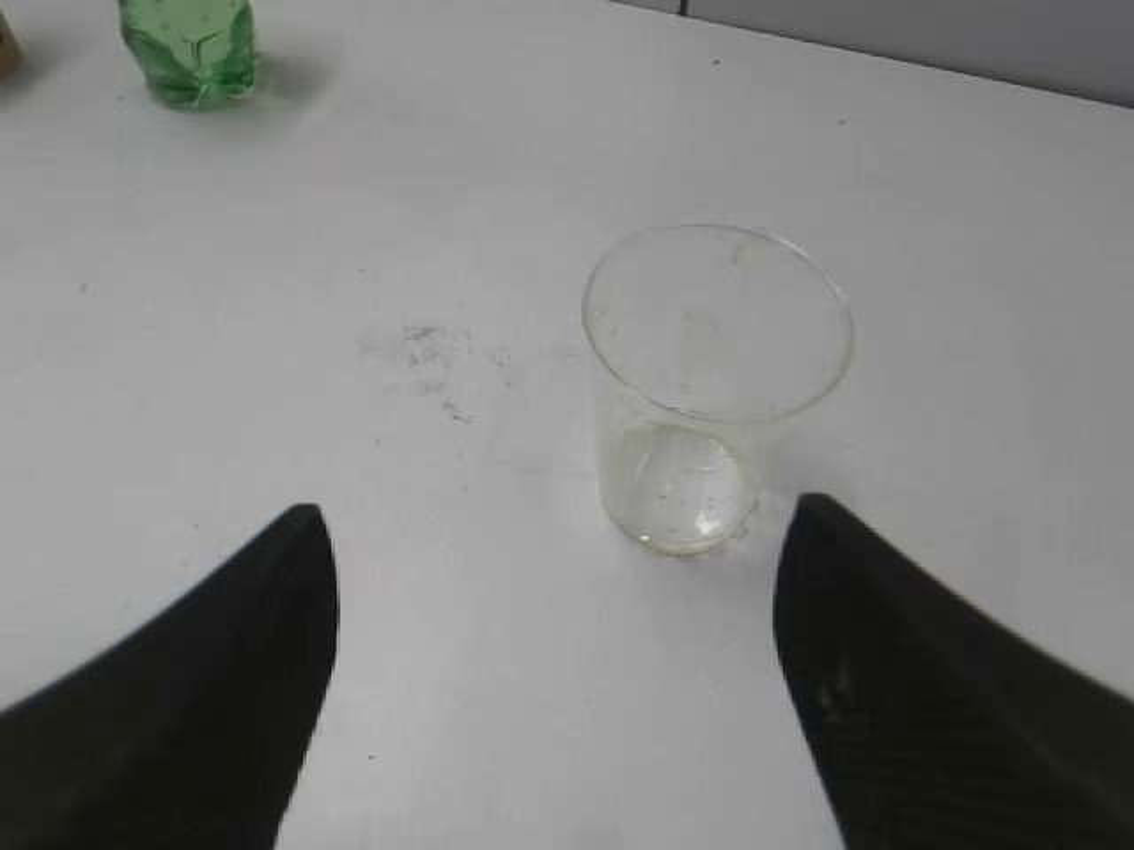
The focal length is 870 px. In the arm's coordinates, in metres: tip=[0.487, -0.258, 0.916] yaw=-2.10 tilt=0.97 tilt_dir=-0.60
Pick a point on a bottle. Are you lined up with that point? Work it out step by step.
Bottle: pixel (190, 45)
Going straight down, the gripper lands at: (505, 754)
Gap right in the image ≈ -0.151 m
Gap up in the image ≈ 0.313 m
Image right, in the arm's axes = (cos(yaw), sin(yaw)) = (cos(-2.10), sin(-2.10)) = (-0.505, -0.863)
Image up, in the arm's axes = (-sin(yaw), cos(yaw)) = (0.863, -0.505)
Move = gap right * image right + gap up * image up = -0.151 * (-0.505, -0.863) + 0.313 * (0.863, -0.505) = (0.346, -0.028) m
Goal = tip + move = (0.487, -0.258) + (0.346, -0.028) = (0.833, -0.286) m
Distance to move = sqrt(0.346^2 + (-0.028)^2) = 0.347 m
Lined up (within 0.02 m)? 0.347 >= 0.02, so no
